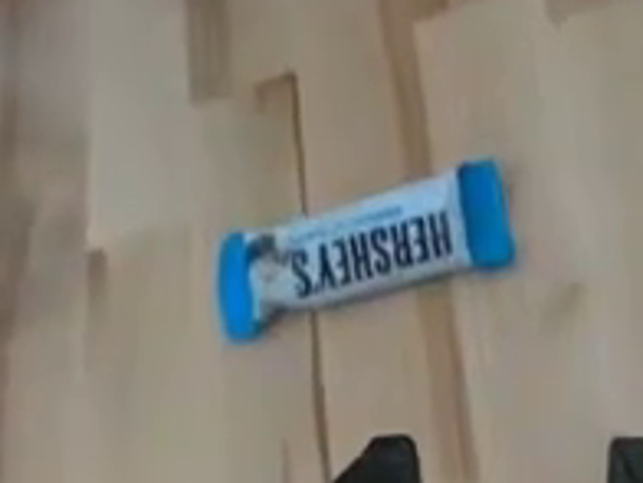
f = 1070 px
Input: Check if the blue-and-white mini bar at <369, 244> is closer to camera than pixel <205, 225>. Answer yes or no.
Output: Yes
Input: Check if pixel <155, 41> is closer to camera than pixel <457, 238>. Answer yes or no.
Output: No
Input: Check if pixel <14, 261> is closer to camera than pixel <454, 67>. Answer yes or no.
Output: No
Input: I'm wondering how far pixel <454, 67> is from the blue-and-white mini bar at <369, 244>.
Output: A string stretched from the blue-and-white mini bar at <369, 244> to pixel <454, 67> would measure 6.8 cm.
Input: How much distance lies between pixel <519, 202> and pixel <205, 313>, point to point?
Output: Pixel <519, 202> and pixel <205, 313> sit about 10.8 cm from each other.
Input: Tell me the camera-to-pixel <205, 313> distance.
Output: Relative to the camera, pixel <205, 313> sits at a depth of 34.7 cm.
